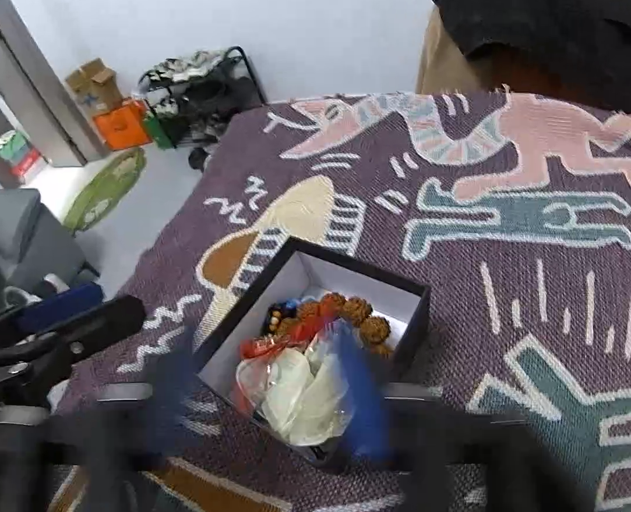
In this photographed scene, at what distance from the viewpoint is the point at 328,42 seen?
1.492 m

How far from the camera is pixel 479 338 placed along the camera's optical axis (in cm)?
22.8

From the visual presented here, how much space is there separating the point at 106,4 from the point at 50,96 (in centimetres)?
89.2

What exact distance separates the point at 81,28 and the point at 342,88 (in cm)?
174.1

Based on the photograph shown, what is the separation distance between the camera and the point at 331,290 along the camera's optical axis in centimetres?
25.0

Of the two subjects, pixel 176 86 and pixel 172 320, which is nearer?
pixel 172 320

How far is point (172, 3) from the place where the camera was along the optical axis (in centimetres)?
142.3

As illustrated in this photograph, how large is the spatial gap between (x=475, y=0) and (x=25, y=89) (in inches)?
113.60

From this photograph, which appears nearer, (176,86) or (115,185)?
(176,86)

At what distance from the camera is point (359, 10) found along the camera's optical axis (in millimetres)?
1323

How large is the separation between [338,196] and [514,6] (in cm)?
42.5

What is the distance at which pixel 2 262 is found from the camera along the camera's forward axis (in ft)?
3.474

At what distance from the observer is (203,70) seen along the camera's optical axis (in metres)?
1.543

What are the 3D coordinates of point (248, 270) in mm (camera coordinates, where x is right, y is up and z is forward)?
(-59, -13, 316)

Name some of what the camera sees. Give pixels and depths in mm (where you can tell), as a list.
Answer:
- brown beaded bracelet [352, 310]
- dark garment [562, 25]
- red cord bracelet [259, 348]
- pale pouch [306, 397]: 173 mm
- black jewelry box [411, 316]

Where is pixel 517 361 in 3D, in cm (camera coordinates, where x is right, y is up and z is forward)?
(13.9, -7.2, 20.9)

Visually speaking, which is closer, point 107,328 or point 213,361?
point 107,328

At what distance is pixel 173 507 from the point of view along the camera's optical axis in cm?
19.2
